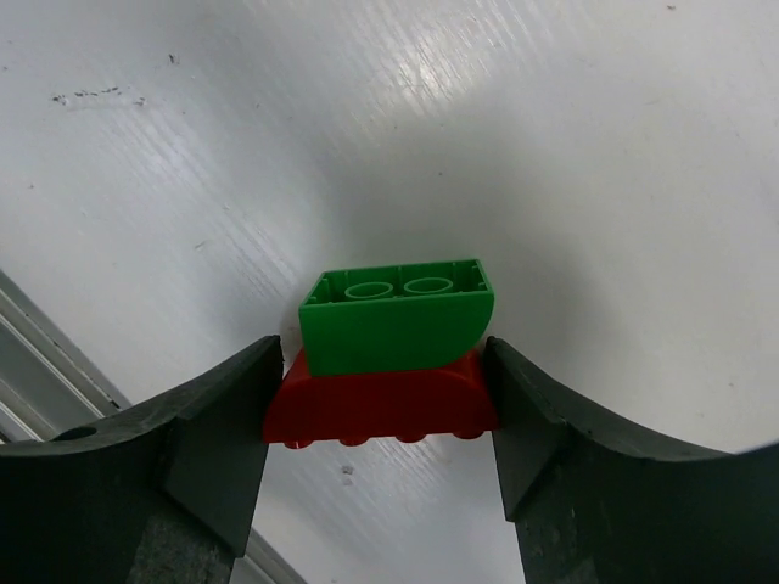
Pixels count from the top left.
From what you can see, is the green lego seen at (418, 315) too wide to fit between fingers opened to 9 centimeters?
No.
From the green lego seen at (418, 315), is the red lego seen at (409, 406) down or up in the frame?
down
